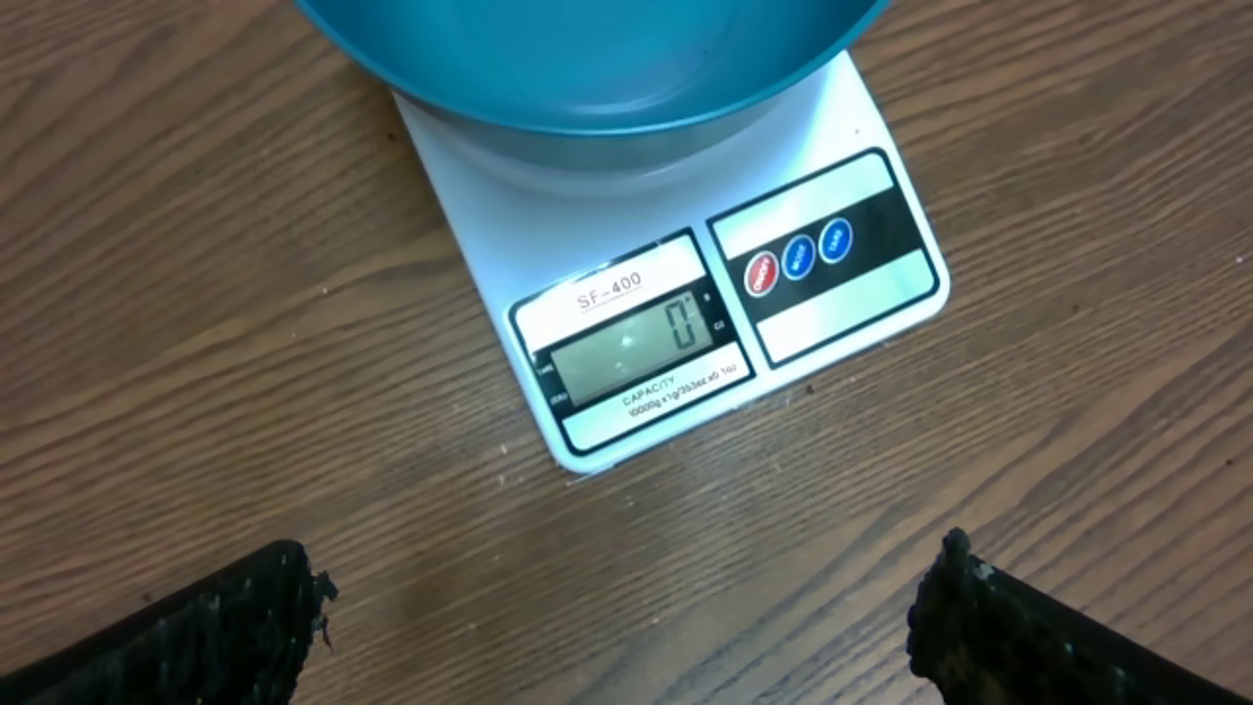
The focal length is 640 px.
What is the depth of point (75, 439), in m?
0.22
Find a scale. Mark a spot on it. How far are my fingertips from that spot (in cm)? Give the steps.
Where the fingertips would meet: pixel (622, 579), depth: about 9.5 cm
Scale: pixel (686, 281), depth: about 21.4 cm
Forward = object depth - fingertip depth = 21.4 - 9.5 = 11.9 cm
Right of the fingertips: about 2.0 cm
Down from the fingertips: about -5.8 cm
Straight-line distance = sqrt(forward^2 + right^2 + down^2) = sqrt(11.9^2 + 2.0^2 + (-5.8)^2) = 13.4 cm
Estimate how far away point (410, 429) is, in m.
0.23
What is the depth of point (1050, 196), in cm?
24.2
